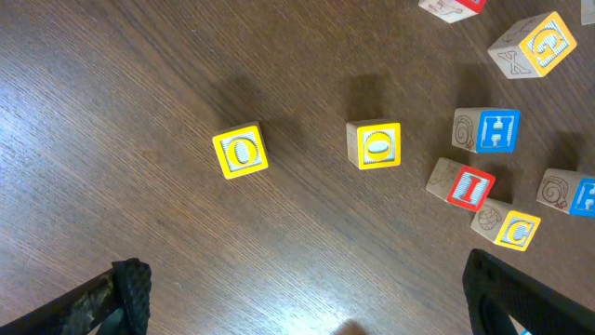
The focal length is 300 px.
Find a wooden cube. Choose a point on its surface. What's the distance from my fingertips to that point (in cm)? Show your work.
Where the fingertips would meet: pixel (294, 275), depth ≈ 9.5 cm
Wooden cube: pixel (537, 42), depth ≈ 20.0 cm
Ahead = object depth - fingertip depth = 20.0 - 9.5 = 10.5 cm
Right of the fingertips ≈ 16.2 cm
Down from the fingertips ≈ -11.8 cm
Straight-line distance = sqrt(ahead^2 + right^2 + down^2) = sqrt(10.5^2 + 16.2^2 + (-11.8)^2) = 22.6 cm
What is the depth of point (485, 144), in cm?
21.5
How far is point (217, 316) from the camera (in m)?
0.264
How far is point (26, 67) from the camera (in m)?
0.205
